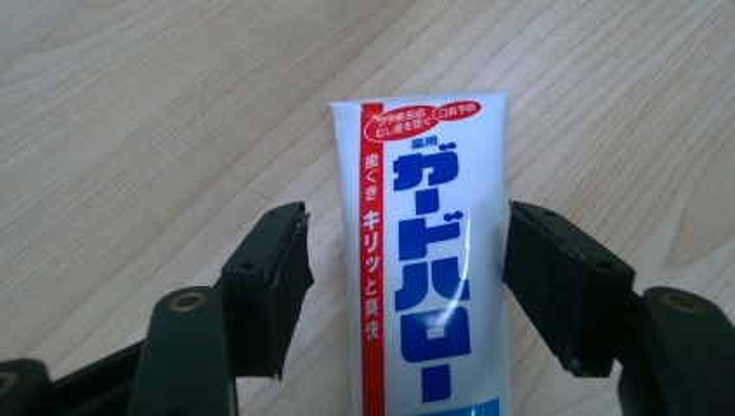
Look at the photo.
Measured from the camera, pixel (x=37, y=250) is 14.3 centimetres away.
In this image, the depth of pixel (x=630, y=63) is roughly 13.8 centimetres.
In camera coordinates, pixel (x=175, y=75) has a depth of 15.3 centimetres.
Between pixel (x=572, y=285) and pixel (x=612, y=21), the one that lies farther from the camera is pixel (x=612, y=21).
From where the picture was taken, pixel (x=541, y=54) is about 14.1 centimetres away.
